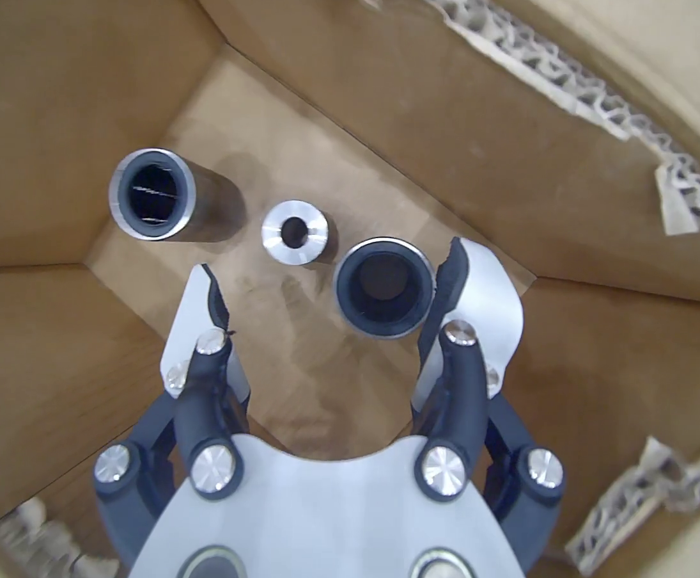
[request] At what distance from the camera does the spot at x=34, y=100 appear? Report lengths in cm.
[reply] 13.4 centimeters
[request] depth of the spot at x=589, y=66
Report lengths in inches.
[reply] 2.3 inches
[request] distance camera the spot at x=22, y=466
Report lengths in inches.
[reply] 4.7 inches
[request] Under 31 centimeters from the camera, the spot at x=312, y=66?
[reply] yes
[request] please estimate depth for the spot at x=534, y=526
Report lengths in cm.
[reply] 6.5 centimeters
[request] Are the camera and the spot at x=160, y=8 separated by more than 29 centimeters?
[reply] no
